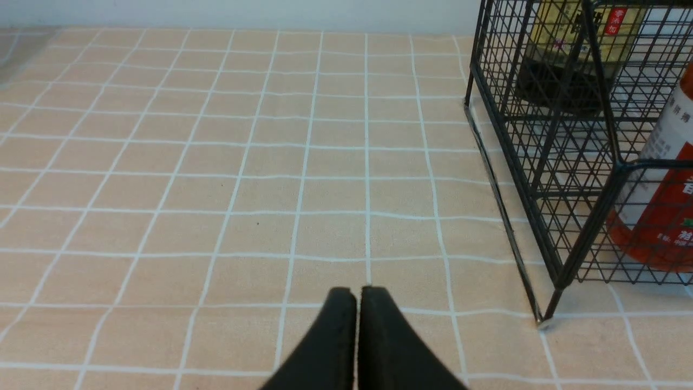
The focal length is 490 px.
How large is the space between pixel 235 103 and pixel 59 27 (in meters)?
0.265

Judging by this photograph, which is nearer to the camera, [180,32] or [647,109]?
[647,109]

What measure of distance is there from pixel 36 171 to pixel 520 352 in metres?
0.344

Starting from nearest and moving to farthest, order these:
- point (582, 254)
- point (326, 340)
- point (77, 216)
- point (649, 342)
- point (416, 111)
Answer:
point (326, 340), point (582, 254), point (649, 342), point (77, 216), point (416, 111)

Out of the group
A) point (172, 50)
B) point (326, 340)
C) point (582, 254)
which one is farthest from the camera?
point (172, 50)

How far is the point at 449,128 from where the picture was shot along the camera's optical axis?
416mm

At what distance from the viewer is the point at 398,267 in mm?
299

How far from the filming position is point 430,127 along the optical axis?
417 millimetres

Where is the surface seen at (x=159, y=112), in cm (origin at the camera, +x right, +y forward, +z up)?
(-16.1, 42.0, 7.6)

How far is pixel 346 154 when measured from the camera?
384mm

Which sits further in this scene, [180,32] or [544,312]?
[180,32]

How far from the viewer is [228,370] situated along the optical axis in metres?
0.245

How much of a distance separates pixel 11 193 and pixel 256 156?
0.169 metres

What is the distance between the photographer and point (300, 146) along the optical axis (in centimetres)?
39.1

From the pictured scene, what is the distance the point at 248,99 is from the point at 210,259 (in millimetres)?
190

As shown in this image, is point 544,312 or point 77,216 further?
point 77,216

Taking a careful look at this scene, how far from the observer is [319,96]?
1.474 ft

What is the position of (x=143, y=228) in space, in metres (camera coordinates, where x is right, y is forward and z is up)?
(-0.133, 0.317, -0.018)

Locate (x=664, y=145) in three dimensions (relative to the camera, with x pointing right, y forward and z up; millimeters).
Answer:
(163, 253, 28)

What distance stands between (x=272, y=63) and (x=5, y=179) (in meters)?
0.255

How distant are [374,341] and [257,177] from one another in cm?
28.2

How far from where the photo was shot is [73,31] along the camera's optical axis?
1.760 feet

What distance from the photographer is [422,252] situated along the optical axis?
1.013ft
